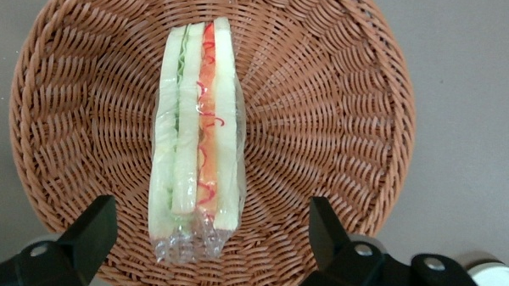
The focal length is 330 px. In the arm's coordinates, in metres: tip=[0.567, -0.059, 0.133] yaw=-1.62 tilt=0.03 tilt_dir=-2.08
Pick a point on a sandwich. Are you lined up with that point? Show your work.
Sandwich: at (198, 143)
Going straight down, the gripper lands at: (216, 190)
Error right in the picture ~ -0.010 m
Error up in the picture ~ 0.022 m
Picture right, in the arm's axes = (cos(yaw), sin(yaw)) = (cos(-1.62), sin(-1.62)) = (-0.049, -0.999)
Picture up, in the arm's axes = (-sin(yaw), cos(yaw)) = (0.999, -0.049)
Move = error right * picture right + error up * picture up = -0.010 * (-0.049, -0.999) + 0.022 * (0.999, -0.049) = (0.022, 0.009) m
New position = tip + move = (0.567, -0.059) + (0.022, 0.009) = (0.589, -0.050) m
Distance to move = sqrt(0.022**2 + 0.009**2) = 0.024 m
Lined up (within 0.02 m)? 0.024 >= 0.02, so no
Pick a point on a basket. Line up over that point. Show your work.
Basket: at (332, 100)
Going straight down, the gripper lands at: (216, 190)
Error right in the picture ~ 0.095 m
Error up in the picture ~ 0.027 m
Picture right, in the arm's axes = (cos(yaw), sin(yaw)) = (cos(-1.62), sin(-1.62)) = (-0.049, -0.999)
Picture up, in the arm's axes = (-sin(yaw), cos(yaw)) = (0.999, -0.049)
Move = error right * picture right + error up * picture up = 0.095 * (-0.049, -0.999) + 0.027 * (0.999, -0.049) = (0.022, -0.096) m
New position = tip + move = (0.567, -0.059) + (0.022, -0.096) = (0.589, -0.155) m
Distance to move = sqrt(0.022**2 + (-0.096)**2) = 0.098 m
Already lined up (within 0.02 m)? 0.098 >= 0.02, so no
